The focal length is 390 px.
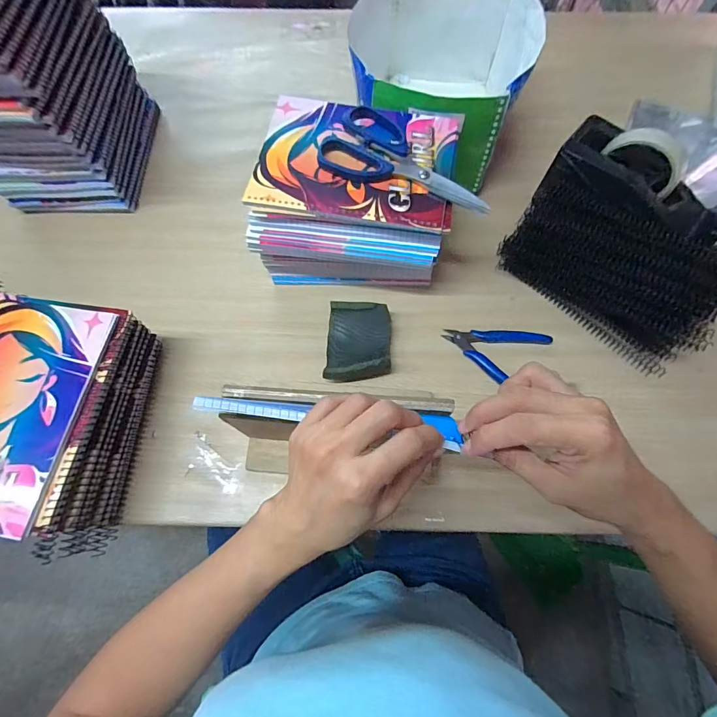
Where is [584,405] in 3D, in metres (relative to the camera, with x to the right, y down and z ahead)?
(0.138, 0.029, 0.237)

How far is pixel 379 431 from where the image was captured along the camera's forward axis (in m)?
0.238

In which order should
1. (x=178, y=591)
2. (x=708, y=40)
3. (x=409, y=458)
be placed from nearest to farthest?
(x=409, y=458) < (x=178, y=591) < (x=708, y=40)

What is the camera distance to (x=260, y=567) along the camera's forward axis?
0.853 ft

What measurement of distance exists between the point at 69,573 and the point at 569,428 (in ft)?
5.239

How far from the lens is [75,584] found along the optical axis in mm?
1242

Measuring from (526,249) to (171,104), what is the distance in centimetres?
59.2

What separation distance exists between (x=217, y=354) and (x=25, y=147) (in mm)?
325

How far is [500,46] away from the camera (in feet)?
1.826

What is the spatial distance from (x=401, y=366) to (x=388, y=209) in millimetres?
174

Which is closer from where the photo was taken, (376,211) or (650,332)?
(376,211)

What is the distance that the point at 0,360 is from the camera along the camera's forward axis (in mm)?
354

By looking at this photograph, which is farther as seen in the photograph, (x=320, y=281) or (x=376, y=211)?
(x=320, y=281)

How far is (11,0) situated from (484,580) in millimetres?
840

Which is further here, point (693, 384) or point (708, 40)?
point (708, 40)

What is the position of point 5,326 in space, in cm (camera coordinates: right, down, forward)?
(-33.1, -3.0, 36.3)

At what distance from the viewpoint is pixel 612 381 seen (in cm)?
44.7

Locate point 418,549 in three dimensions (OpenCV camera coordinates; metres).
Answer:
(0.084, 0.265, 0.537)

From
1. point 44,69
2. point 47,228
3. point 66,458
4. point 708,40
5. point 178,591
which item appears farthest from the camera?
point 708,40

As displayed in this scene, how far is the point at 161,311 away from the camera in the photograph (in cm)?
46.6

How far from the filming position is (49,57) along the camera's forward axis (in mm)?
403

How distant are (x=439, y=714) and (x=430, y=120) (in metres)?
0.488

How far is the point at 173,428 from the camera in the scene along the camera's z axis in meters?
0.427
